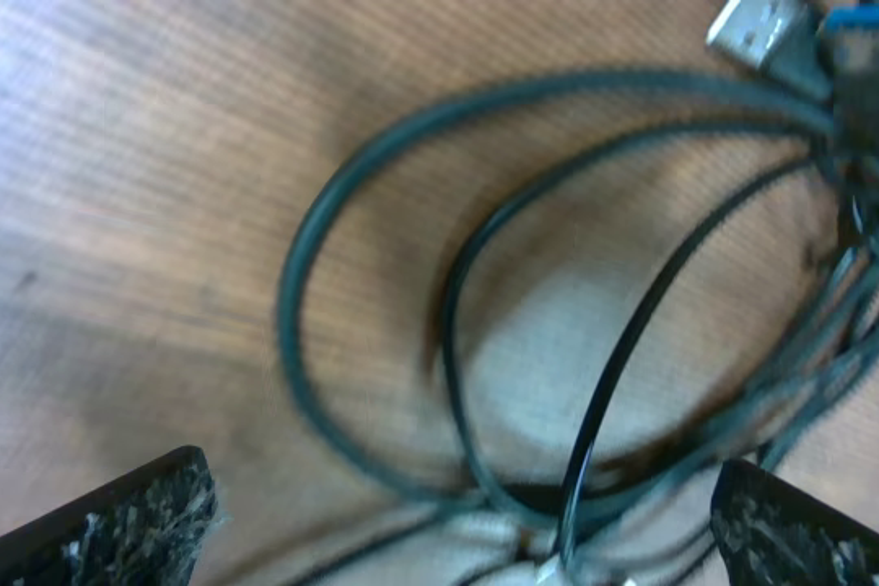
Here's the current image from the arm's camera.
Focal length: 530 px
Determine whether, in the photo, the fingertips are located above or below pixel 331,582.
above
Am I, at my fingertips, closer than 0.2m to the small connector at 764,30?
yes
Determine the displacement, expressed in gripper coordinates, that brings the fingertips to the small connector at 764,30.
right: 0.061m; up: 0.074m; forward: 0.050m
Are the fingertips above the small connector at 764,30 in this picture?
no
